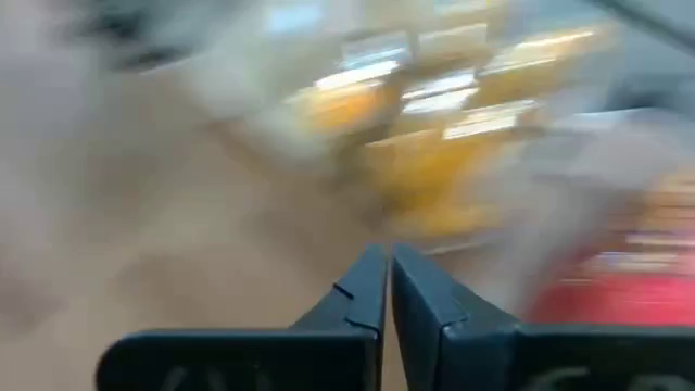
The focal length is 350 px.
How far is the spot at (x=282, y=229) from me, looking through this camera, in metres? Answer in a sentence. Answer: In camera coordinates, the spot at (x=282, y=229) has a depth of 0.268 m.
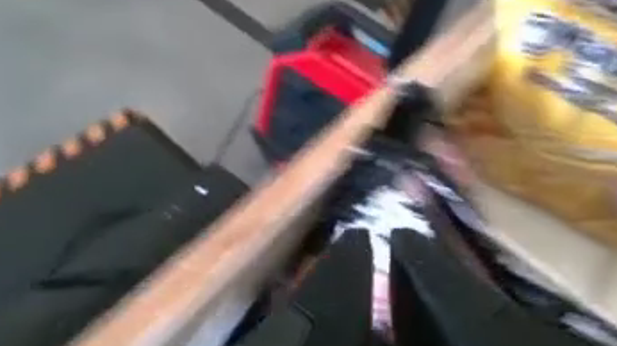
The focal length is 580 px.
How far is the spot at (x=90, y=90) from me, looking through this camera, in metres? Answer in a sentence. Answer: In camera coordinates, the spot at (x=90, y=90) has a depth of 1.389 m.
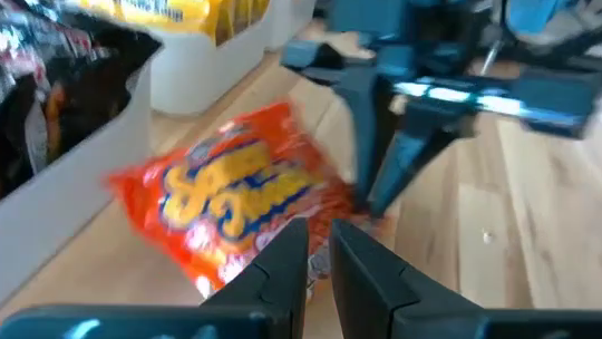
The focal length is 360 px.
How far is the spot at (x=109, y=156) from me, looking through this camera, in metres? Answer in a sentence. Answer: In camera coordinates, the spot at (x=109, y=156) has a depth of 0.228 m.
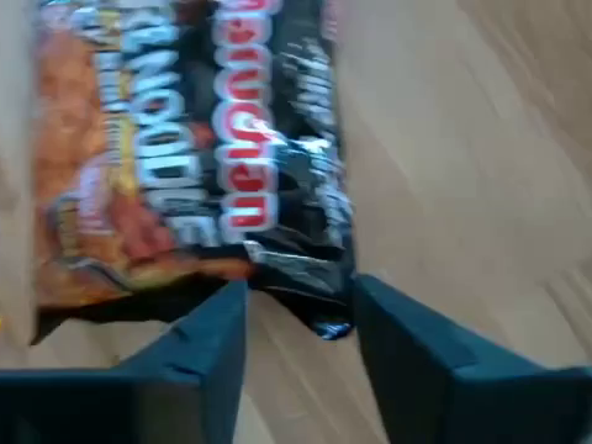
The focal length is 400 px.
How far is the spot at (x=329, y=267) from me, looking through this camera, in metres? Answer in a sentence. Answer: In camera coordinates, the spot at (x=329, y=267) has a depth of 0.124 m.
